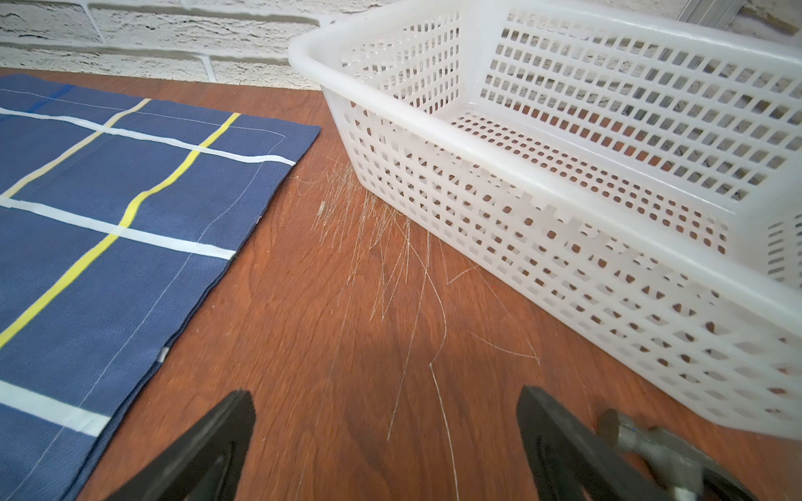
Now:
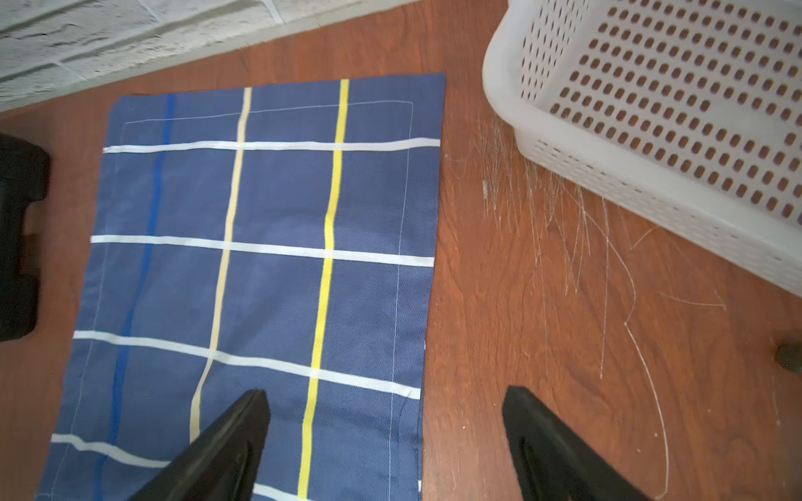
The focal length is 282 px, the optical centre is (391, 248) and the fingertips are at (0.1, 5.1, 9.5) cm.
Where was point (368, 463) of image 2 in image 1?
out of view
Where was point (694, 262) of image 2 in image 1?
[507, 306]
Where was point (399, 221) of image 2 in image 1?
[218, 213]
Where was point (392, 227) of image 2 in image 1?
[207, 216]
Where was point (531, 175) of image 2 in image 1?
[368, 206]
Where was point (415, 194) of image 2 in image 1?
[249, 196]
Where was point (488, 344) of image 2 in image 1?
[253, 367]
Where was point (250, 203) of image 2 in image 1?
[69, 171]
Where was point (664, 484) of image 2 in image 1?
out of view
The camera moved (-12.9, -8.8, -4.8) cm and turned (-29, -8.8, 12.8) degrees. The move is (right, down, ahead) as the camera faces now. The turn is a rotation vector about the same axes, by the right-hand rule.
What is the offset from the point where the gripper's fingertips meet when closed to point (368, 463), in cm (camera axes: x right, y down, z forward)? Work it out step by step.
In image 1: out of view, so can't triangulate
Estimated depth ~ 24.3 cm
Right of the camera ~ -2.0 cm
Down from the camera ~ 17.3 cm
Offset = (right, down, depth) - fingertips = (-2.0, 17.3, 24.3) - (0.1, 5.1, 9.5) = (-2.1, 12.2, 14.8) cm
Between the fingers? no
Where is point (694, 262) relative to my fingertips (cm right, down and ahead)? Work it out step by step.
In image 1: (507, 306)
Lens distortion: small
With the camera's turn undone = (507, 306) rotated by (29, 8.8, -12.8) degrees = (564, 122)
Disparity in y = 122 - 262 = -140 px
Pixels from centre = 122 - 248 = -126 px
Depth = (focal length * move down - pixels from centre * move ahead) / disparity = (282 * (-8.8) - (-126) * (-4.8)) / (-140) = (-2481.6 - 604.8) / (-140) = -3086.4 / (-140) = 22.0 cm
Right of the camera = (x - centre x) * depth / focal length = (694 - 391) * 22.0 / 282 = 23.6 cm
Down from the camera = (y - centre y) * depth / focal length = (262 - 248) * 22.0 / 282 = 1.1 cm
Offset = (right, down, depth) - fingertips = (23.6, 1.1, 22.0) - (0.1, 5.1, 9.5) = (23.5, -4.0, 12.5) cm
Between the fingers? no
